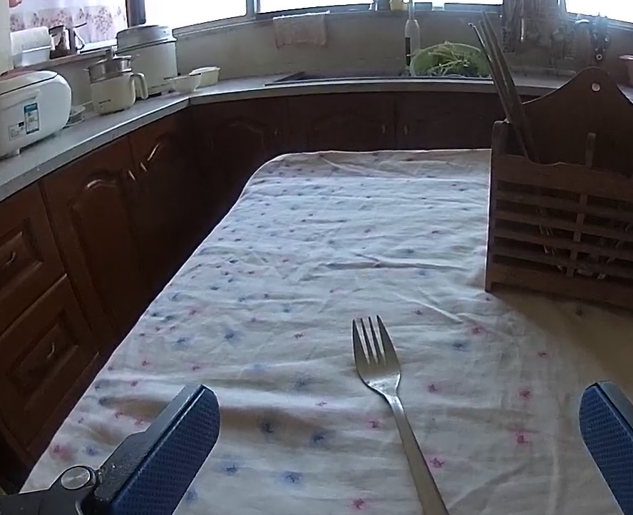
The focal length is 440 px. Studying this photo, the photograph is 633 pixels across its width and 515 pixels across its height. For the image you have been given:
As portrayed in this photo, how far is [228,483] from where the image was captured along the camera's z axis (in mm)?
212

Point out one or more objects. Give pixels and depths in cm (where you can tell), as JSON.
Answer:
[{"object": "wooden utensil holder", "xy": [584, 234], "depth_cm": 28.2}, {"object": "rice cooker", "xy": [18, 113]}, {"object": "steel fork", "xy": [410, 444], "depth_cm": 22.1}, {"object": "flowered tablecloth", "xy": [303, 277], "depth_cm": 39.1}]

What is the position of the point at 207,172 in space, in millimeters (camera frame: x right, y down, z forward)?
(-398, -300, 1528)

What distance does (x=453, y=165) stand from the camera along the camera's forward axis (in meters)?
0.61

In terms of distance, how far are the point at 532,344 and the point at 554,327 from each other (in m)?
0.03

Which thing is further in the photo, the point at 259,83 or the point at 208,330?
the point at 259,83

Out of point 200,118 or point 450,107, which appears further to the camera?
point 200,118

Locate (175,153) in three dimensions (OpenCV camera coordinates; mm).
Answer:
(-474, -339, 1383)

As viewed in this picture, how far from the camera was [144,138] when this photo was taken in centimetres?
121.2

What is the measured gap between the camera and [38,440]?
788 mm

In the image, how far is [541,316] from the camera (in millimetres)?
303

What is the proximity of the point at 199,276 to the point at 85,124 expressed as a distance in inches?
43.65

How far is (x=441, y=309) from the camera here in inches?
12.85

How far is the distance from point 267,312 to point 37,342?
2.560 feet

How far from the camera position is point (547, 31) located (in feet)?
4.39

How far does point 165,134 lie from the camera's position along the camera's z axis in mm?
1315

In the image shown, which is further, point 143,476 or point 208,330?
point 208,330

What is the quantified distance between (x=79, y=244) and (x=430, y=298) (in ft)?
3.07
